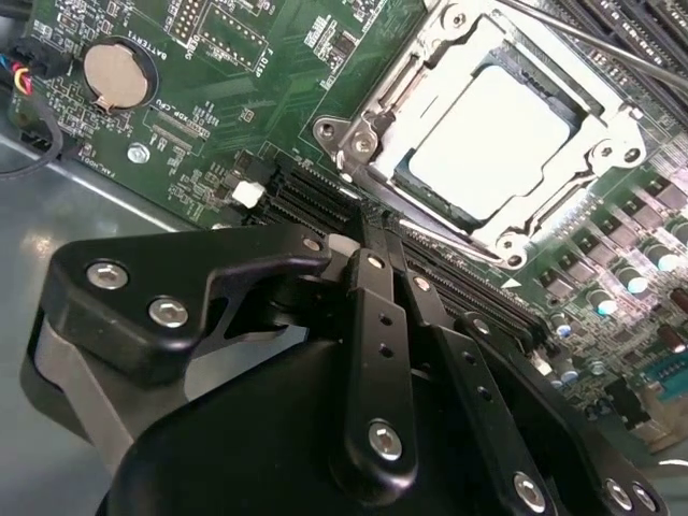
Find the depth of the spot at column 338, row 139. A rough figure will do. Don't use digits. one hundred forty-nine millimetres
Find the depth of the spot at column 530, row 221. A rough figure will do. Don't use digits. one hundred sixty-three millimetres
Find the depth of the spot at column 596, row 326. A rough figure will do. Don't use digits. one hundred ninety-six millimetres
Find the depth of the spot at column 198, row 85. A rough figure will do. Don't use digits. one hundred forty-two millimetres
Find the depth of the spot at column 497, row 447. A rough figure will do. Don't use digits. seventy millimetres
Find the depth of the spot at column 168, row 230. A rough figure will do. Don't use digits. one hundred sixty-five millimetres
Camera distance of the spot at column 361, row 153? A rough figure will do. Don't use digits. one hundred forty-seven millimetres
